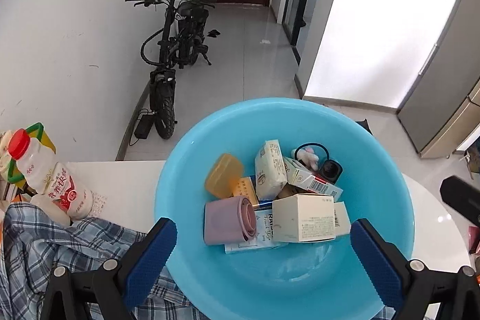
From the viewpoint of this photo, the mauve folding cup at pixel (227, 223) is 25.2 cm away.
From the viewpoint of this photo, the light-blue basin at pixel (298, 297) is 22.7 cm away.
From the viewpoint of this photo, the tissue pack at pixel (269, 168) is 28.1 cm away.
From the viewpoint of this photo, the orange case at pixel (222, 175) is 28.0 cm away.
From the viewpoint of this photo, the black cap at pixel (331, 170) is 29.6 cm away.
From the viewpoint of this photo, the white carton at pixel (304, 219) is 22.7 cm away.
